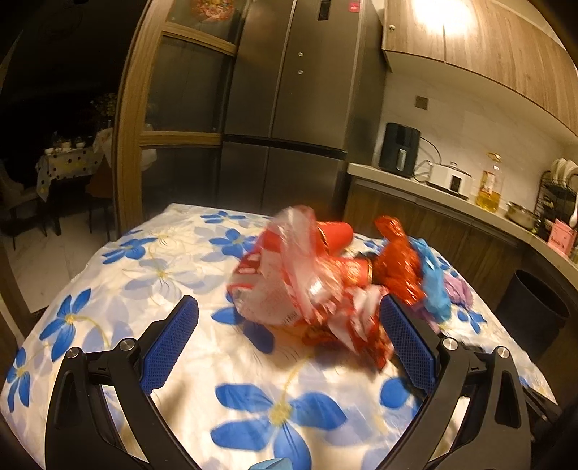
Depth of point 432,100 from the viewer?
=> About 105.6cm.
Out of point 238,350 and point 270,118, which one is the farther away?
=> Point 270,118.
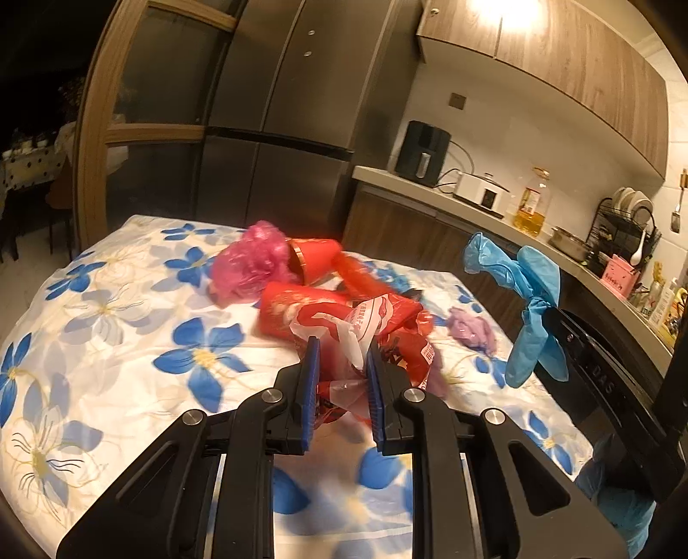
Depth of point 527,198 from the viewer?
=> About 102.4cm.
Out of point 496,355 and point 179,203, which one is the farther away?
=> Point 179,203.
